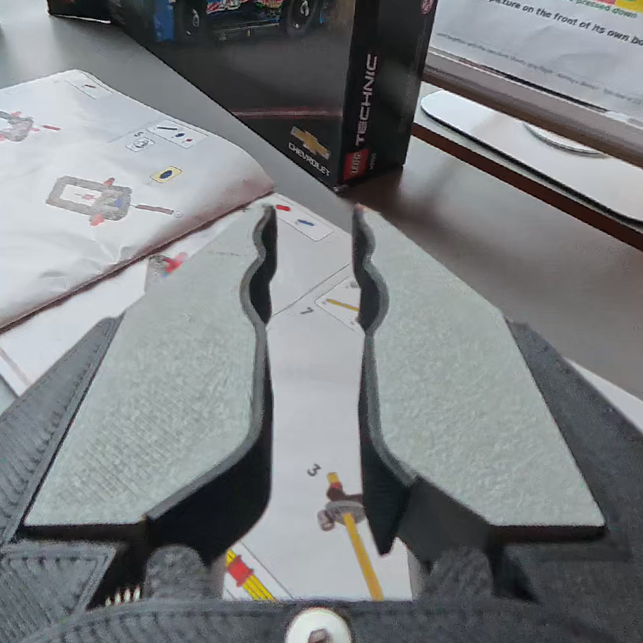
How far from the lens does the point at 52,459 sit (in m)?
0.073

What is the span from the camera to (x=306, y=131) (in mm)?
369

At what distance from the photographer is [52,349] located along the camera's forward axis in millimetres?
259

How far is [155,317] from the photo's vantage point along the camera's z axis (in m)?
0.096

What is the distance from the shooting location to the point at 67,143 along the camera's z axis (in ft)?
1.263

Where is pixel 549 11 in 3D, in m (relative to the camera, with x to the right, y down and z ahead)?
(0.143, -0.197, 0.329)

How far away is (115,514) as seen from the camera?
0.219 ft

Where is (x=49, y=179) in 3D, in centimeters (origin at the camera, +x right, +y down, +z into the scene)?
(-17.9, -9.5, 35.3)

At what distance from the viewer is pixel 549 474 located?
7.2 centimetres

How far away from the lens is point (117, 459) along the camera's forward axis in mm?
73

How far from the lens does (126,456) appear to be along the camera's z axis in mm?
73

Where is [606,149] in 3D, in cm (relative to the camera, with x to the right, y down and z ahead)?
(17.3, -10.7, 32.9)
